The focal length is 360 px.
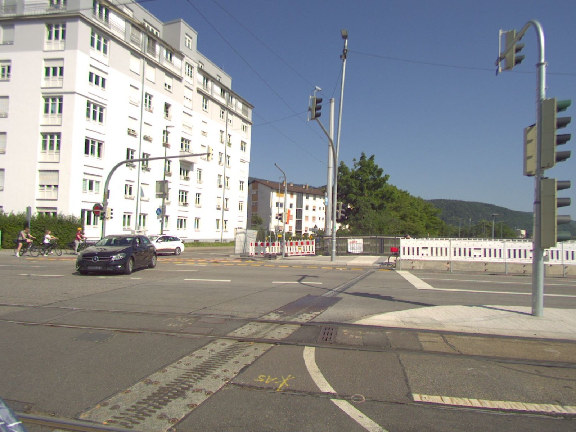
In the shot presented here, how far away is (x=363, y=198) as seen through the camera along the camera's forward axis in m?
39.1

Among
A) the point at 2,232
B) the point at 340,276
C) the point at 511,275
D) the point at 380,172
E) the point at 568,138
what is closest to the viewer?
the point at 568,138

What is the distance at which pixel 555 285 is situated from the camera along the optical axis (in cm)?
1334

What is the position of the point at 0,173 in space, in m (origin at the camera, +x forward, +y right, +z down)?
(27.04, -22.59, -3.26)

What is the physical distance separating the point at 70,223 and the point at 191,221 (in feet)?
50.9

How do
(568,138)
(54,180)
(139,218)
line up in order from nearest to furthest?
(568,138), (54,180), (139,218)

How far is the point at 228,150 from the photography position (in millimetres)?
47500

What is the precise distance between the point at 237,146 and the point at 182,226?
51.6 ft

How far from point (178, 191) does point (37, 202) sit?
13.7m

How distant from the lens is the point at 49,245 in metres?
21.8

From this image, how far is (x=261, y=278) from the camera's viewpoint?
13.2 metres

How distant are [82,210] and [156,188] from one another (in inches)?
332

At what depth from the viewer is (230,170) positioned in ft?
158

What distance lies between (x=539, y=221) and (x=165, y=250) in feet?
71.4

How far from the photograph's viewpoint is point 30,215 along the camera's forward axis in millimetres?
24051

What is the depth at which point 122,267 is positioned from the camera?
12.4 metres

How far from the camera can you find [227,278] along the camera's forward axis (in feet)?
42.7

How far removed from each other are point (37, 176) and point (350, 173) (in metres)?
30.5

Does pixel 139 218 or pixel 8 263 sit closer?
pixel 8 263

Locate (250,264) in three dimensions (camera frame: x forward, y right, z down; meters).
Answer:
(20.03, -2.14, 2.64)

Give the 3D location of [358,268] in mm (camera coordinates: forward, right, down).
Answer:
(19021, 3632, 2645)

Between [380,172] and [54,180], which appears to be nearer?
[54,180]
